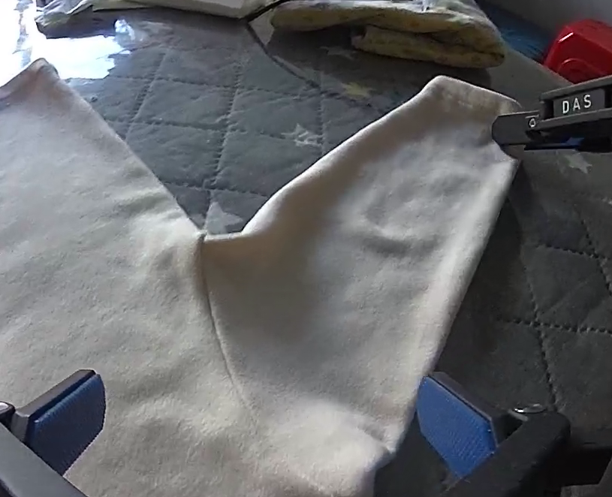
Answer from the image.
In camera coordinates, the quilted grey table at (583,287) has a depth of 25.9 centimeters.
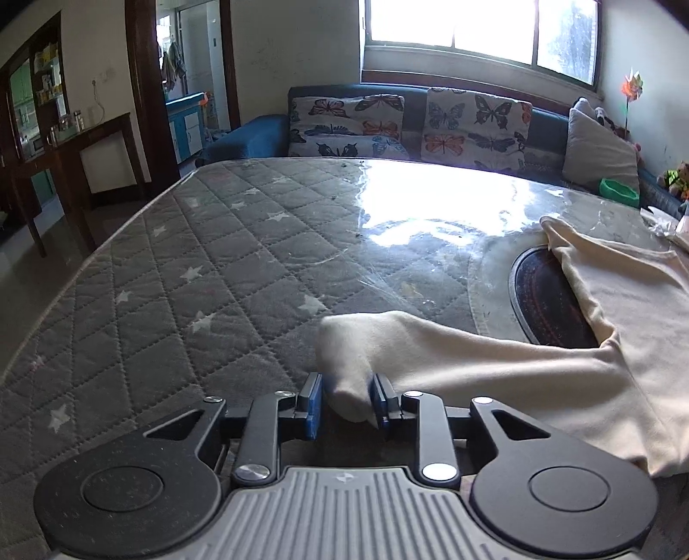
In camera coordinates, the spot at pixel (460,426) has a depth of 9.0 centimeters.
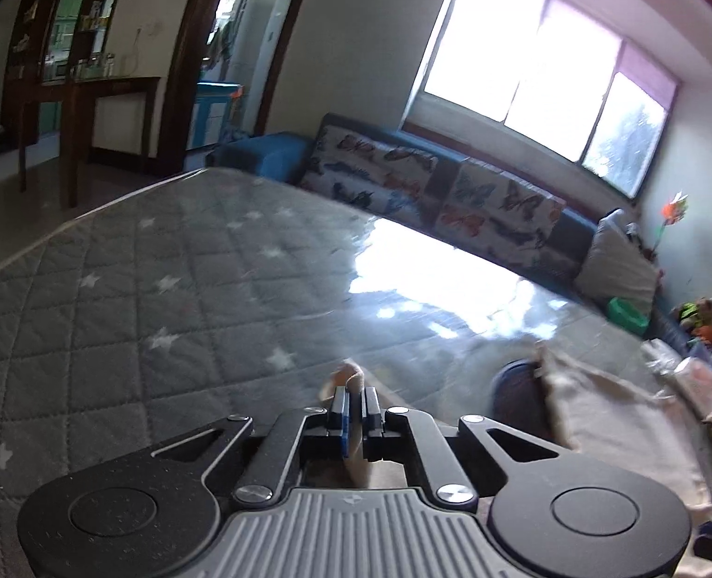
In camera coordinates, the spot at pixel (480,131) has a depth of 220.7 centimeters.
